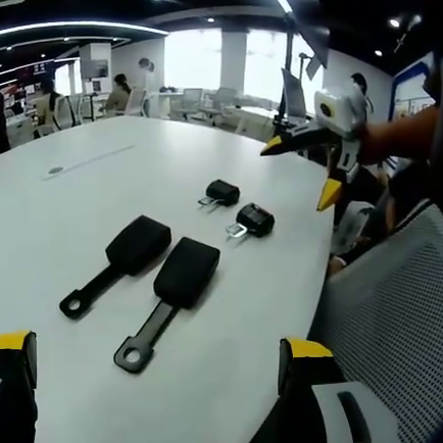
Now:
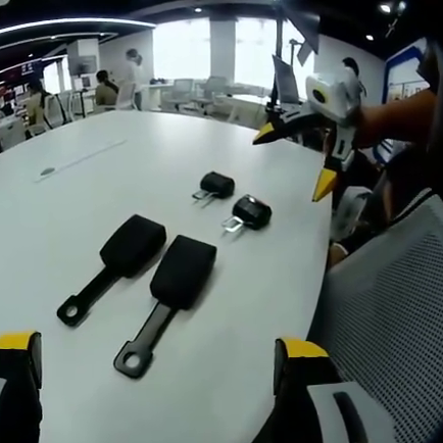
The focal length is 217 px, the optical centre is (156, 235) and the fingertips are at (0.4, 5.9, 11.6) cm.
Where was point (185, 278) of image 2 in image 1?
[188, 279]
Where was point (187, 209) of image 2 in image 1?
[192, 214]
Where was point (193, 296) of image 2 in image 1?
[195, 296]
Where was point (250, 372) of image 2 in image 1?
[251, 372]
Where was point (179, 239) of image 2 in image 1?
[183, 241]
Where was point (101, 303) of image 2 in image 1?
[104, 299]
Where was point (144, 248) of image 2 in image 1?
[149, 248]
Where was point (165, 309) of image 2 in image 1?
[167, 308]
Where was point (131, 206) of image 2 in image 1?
[137, 208]
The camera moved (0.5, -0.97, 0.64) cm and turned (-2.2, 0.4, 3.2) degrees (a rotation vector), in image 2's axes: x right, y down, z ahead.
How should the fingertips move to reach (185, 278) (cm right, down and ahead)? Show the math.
In image 1: (188, 279)
Lens distortion: too large to triangulate
Estimated depth ≈ 20.8 cm
Right of the camera = (x - centre x) * depth / focal length = (185 - 156) * 20.8 / 217 = 2.8 cm
Down from the camera = (y - centre y) * depth / focal length = (278 - 235) * 20.8 / 217 = 4.1 cm
From the fingertips = (right, down, depth) - fingertips = (2.8, 4.1, 20.8) - (0.4, 5.9, 11.6) = (2.4, -1.8, 9.2) cm
Would the fingertips close on that exact spot? no
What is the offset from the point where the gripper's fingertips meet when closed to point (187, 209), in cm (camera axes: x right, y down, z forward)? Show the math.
In image 1: (192, 214)
Lens distortion: small
With the camera's turn undone = (192, 214) rotated by (2.2, -0.4, -3.2) degrees = (189, 204)
Shift in y = 204 - 209 = -5 px, too small to triangulate
Estimated depth ≈ 33.6 cm
Right of the camera = (x - centre x) * depth / focal length = (187 - 156) * 33.6 / 217 = 4.8 cm
Down from the camera = (y - centre y) * depth / focal length = (209 - 235) * 33.6 / 217 = -4.0 cm
From the fingertips = (right, down, depth) - fingertips = (4.8, -4.0, 33.6) - (0.4, 5.9, 11.6) = (4.4, -9.9, 22.0) cm
Would the fingertips close on that exact spot? no
